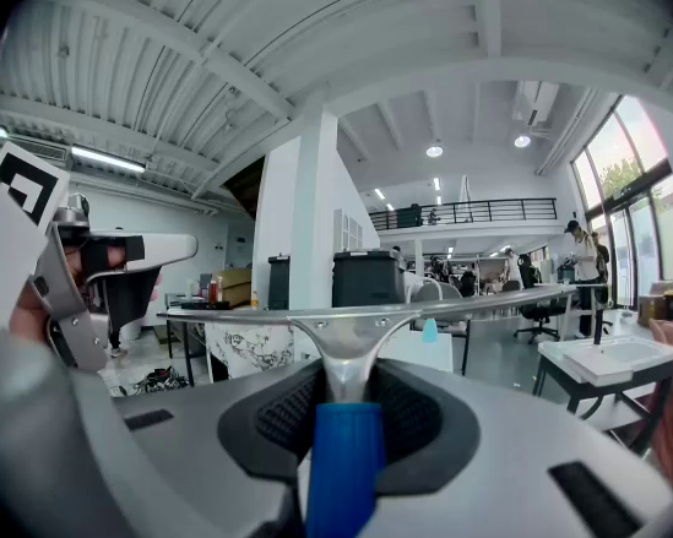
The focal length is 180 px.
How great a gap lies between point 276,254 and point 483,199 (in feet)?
20.637

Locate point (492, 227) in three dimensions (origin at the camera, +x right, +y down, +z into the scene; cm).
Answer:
(473.6, -128.8, 450.4)

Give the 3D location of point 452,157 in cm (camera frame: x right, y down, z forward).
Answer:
(374.4, -366.5, 482.4)

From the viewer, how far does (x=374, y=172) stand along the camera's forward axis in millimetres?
6189

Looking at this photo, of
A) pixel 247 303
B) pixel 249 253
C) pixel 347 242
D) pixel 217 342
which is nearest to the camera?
pixel 217 342

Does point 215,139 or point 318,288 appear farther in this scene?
point 215,139

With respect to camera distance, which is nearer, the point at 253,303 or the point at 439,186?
the point at 253,303

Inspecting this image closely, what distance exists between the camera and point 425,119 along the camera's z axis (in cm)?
429.4

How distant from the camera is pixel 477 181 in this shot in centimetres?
464.8

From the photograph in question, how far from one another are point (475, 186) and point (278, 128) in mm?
6027

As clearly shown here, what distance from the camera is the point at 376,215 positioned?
21.560 feet

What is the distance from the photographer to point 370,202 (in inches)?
267.14

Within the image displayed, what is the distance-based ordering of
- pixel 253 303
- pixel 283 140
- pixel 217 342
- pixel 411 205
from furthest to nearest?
pixel 411 205 → pixel 283 140 → pixel 253 303 → pixel 217 342

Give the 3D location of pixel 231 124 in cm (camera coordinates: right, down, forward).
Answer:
(-127.6, -170.5, 171.5)

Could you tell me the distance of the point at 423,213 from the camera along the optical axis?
5780 millimetres

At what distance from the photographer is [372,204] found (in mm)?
6781

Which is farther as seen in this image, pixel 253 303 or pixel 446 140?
pixel 446 140

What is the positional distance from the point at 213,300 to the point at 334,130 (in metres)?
2.079

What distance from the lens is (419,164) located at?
538.6 cm

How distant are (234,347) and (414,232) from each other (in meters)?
5.827

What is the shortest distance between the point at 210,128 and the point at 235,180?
3.654 feet

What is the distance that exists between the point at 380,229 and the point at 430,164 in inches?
111.96

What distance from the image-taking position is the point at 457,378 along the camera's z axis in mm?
64
